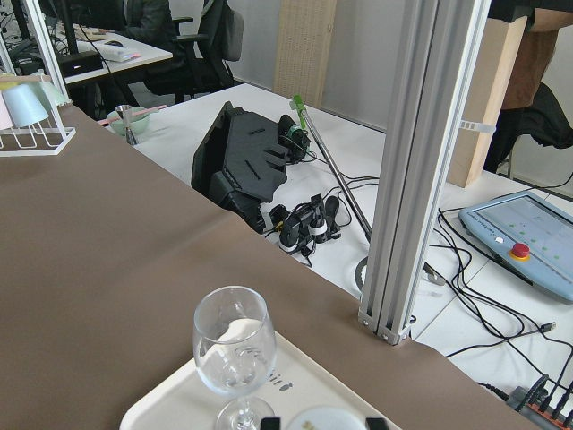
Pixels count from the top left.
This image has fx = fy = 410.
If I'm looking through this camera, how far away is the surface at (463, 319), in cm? 72.6cm.
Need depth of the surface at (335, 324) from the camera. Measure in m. 0.589m.
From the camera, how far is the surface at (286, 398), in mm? 502mm.
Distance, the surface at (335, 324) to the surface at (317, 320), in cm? 2.6cm.
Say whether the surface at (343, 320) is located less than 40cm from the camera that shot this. No.
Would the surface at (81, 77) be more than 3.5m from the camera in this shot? No.
